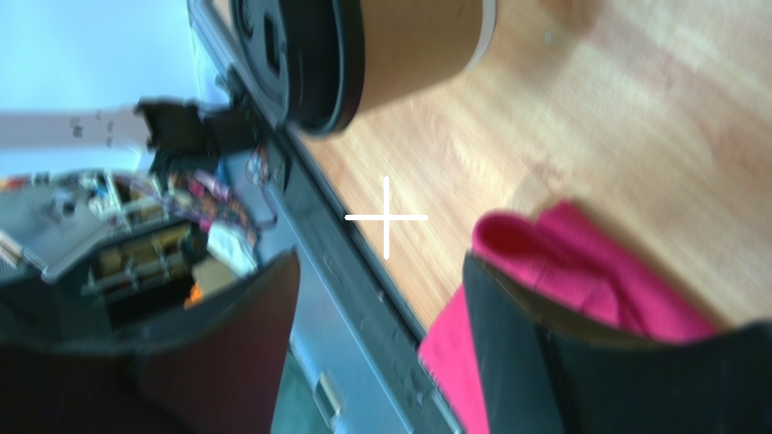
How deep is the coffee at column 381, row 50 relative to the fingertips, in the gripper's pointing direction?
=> 5.4 cm
